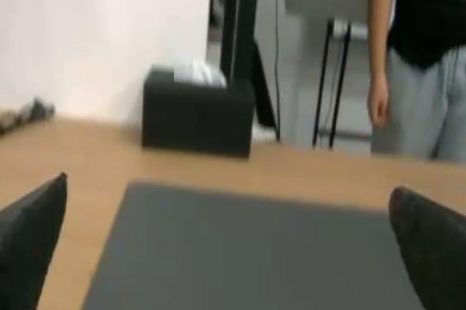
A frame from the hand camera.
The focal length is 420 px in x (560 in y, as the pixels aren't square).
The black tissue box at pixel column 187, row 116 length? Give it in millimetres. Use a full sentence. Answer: Judging from the image, the black tissue box at pixel column 187, row 116 is about 196 mm long.
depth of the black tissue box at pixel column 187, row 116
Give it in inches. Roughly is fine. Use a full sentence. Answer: Relative to the camera, the black tissue box at pixel column 187, row 116 sits at a depth of 29 in.
